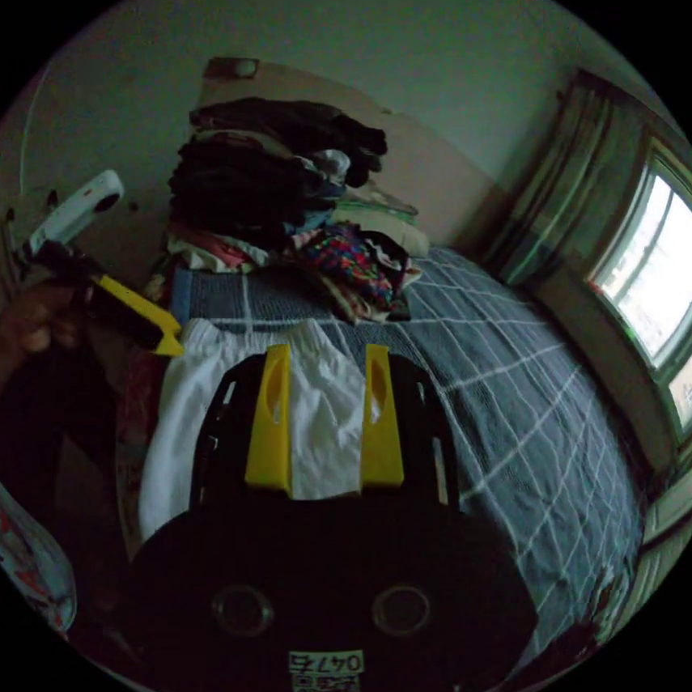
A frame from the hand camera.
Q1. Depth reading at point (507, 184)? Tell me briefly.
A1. Depth: 1.353 meters.

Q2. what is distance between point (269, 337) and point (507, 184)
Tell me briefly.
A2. 2.237 meters or so.

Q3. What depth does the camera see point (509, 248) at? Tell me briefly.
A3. Roughly 1.537 meters from the viewpoint.

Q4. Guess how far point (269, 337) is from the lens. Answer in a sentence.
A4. The depth is 0.385 meters.

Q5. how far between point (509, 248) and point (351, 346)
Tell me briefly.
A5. Straight line: 1.892 meters.

